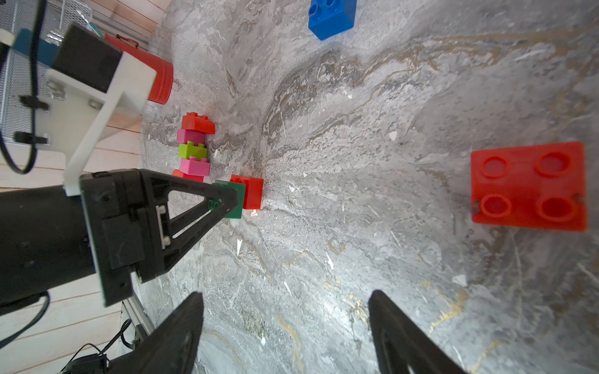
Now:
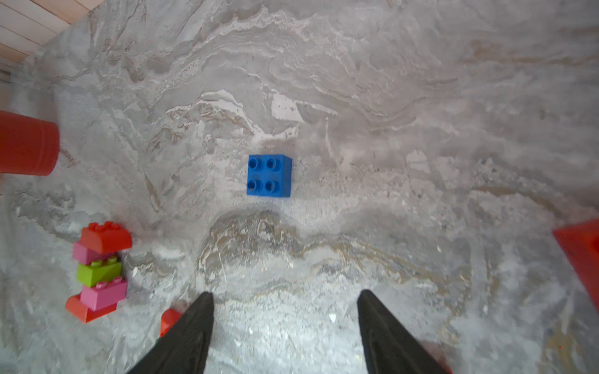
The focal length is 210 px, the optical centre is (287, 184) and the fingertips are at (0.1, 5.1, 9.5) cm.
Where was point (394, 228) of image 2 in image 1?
[487, 1]
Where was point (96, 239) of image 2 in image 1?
[191, 119]
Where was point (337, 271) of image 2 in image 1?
[403, 83]
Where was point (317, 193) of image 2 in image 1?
[385, 7]
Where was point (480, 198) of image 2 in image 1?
out of view
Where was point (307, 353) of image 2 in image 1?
[360, 181]
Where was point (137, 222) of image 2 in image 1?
[219, 112]
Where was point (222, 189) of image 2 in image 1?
[287, 52]
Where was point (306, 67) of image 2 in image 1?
out of view
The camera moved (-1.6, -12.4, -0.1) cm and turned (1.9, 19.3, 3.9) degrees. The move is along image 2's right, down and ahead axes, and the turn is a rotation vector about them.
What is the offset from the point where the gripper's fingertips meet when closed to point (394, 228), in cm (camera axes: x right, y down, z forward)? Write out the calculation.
In image 1: (487, 1)
Lens distortion: small
With the camera's turn undone = (487, 1) rotated by (-1.9, -19.3, -3.9) degrees = (370, 39)
Disparity in y = 39 - 228 = -189 px
Pixels from centre = 39 - 184 = -145 px
Depth = (focal length * move down - pixels from centre * move ahead) / disparity = (210 * (-12.4) - (-145) * (-0.1)) / (-189) = (-2604 - 14.5) / (-189) = -2618.5 / (-189) = 13.9 cm
Right of the camera ≈ 7.2 cm
Down from the camera ≈ 2.7 cm
From the fingertips = (right, down, depth) - fingertips = (7.2, 2.7, 13.9) - (0.1, 5.1, 9.5) = (7.1, -2.4, 4.4) cm
Would closing now pinch that exact spot? no
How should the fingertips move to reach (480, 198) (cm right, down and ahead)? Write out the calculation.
In image 1: out of view, so can't triangulate
Depth ≈ 12.8 cm
Right of the camera = (x - centre x) * depth / focal length = (480 - 287) * 12.8 / 210 = 11.8 cm
Down from the camera = (y - centre y) * depth / focal length = (198 - 184) * 12.8 / 210 = 0.9 cm
From the fingertips = (right, down, depth) - fingertips = (11.8, 0.9, 12.8) - (0.1, 5.1, 9.5) = (11.7, -4.2, 3.3) cm
Would closing now pinch that exact spot? no
